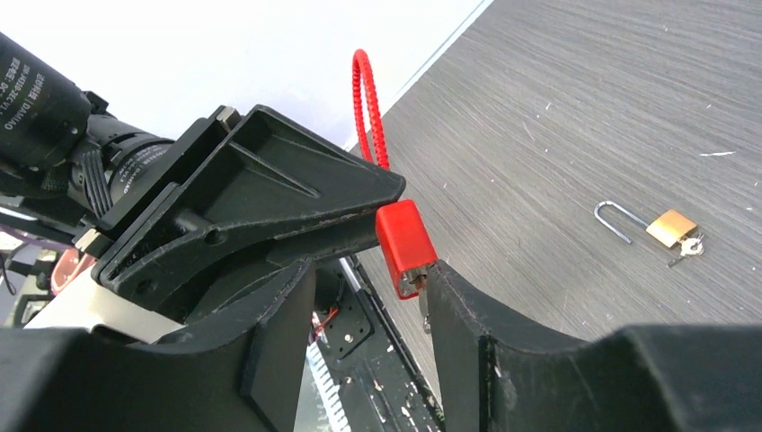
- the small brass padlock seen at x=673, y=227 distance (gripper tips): 34.0 cm
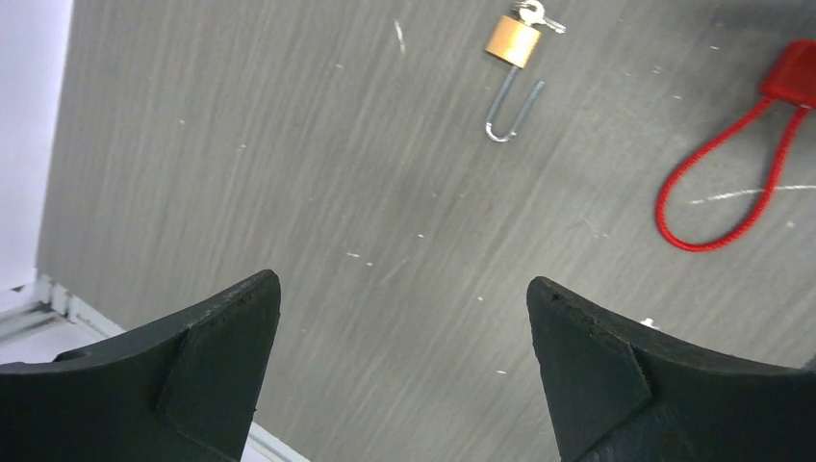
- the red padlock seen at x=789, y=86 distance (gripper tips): 26.9 cm
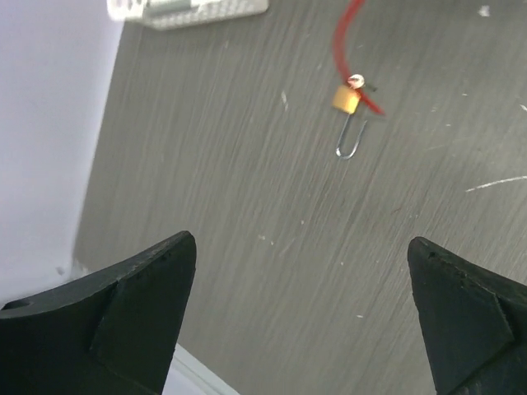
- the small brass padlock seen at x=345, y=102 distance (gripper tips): 30.0 cm
